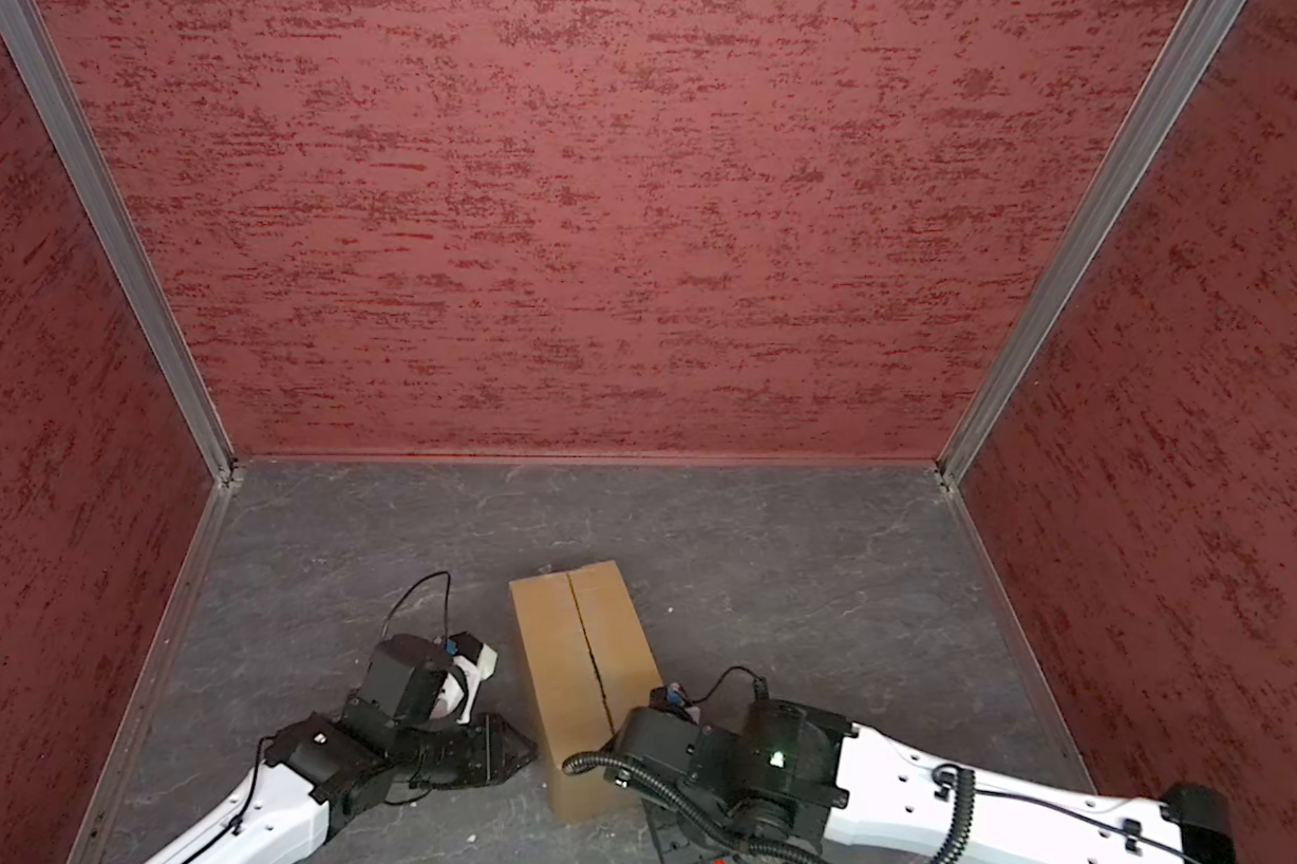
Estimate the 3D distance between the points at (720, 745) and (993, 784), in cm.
16.8
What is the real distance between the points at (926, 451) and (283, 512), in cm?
103.8
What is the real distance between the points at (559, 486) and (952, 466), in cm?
64.5
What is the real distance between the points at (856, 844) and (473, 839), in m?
0.50
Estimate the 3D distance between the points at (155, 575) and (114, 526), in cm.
12.3
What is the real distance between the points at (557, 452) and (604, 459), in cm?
8.0
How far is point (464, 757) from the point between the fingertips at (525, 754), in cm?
10.9
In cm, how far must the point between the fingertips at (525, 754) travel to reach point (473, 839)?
14.6
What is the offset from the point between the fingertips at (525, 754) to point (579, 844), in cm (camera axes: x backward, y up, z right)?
-6.3, -11.9, 5.8
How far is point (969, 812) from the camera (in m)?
0.41
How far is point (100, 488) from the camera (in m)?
0.94
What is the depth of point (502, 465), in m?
1.24
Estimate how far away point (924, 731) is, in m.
0.95
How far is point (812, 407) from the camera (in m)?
1.19
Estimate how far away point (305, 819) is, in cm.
53.6
